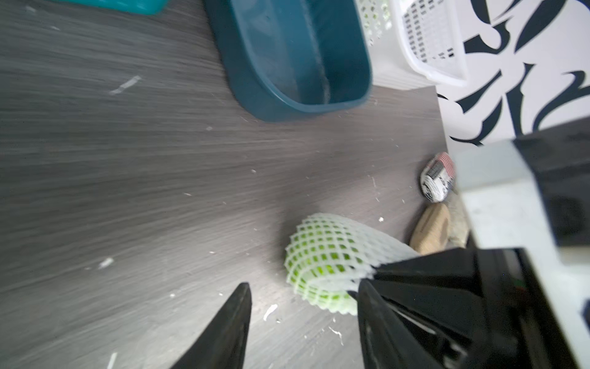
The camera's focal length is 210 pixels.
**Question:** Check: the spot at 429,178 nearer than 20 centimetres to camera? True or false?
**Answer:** False.

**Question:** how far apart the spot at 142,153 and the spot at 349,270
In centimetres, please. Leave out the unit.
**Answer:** 17.2

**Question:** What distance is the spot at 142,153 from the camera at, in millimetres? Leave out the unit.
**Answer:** 152

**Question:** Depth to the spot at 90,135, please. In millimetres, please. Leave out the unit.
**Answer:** 136

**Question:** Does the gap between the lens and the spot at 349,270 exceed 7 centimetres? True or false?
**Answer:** True.

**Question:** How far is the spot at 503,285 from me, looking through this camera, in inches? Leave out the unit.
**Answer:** 3.9

